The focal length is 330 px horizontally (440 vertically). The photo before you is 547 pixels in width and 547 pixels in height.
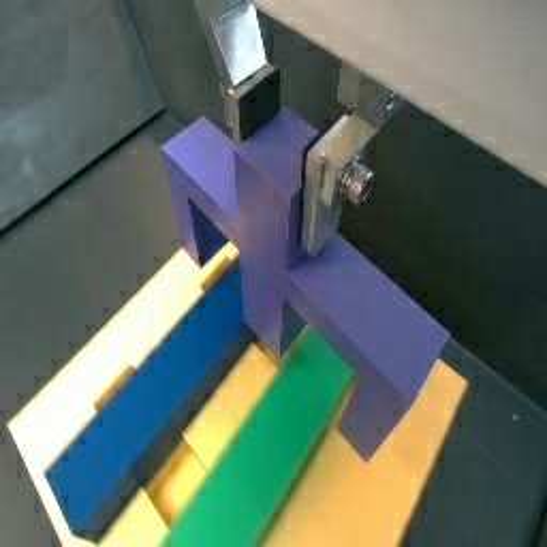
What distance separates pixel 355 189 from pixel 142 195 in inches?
14.17

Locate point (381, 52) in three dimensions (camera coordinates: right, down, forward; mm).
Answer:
(24, -35, 71)

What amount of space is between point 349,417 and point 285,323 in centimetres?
4.8

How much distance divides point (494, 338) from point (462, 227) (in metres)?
0.08

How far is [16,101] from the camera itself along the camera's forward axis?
16.07 inches

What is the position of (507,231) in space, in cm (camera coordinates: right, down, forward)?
(18.0, -2.3, 24.8)

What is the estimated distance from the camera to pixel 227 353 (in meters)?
0.23

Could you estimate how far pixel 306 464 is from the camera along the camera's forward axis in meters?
0.21

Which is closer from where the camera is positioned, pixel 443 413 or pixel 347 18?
pixel 347 18

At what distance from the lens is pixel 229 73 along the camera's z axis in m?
0.12

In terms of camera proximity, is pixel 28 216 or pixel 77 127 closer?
pixel 28 216

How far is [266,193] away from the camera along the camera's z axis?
13.1 centimetres

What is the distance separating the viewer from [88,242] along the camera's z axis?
0.38 metres

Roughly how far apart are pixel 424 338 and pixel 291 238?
0.06 metres

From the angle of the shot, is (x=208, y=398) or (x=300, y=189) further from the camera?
(x=208, y=398)

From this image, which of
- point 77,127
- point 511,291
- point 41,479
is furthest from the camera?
point 77,127

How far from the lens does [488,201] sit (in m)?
0.25

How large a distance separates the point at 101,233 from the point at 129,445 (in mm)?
249

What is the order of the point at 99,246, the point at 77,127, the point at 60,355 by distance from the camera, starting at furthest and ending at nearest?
the point at 77,127
the point at 99,246
the point at 60,355

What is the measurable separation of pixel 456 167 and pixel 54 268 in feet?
1.32

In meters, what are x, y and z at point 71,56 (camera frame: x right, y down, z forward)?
(-0.260, -0.216, 0.438)

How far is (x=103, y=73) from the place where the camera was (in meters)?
0.46

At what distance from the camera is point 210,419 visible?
0.23m
